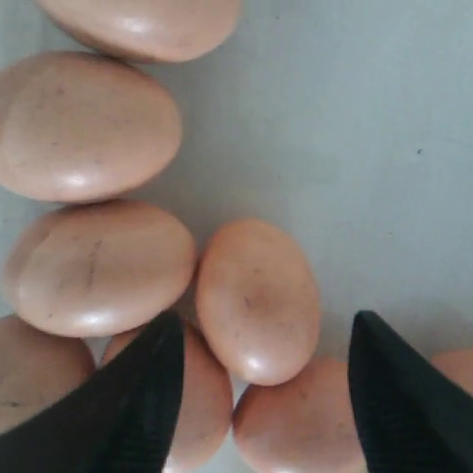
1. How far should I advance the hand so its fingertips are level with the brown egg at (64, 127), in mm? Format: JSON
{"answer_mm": 23}
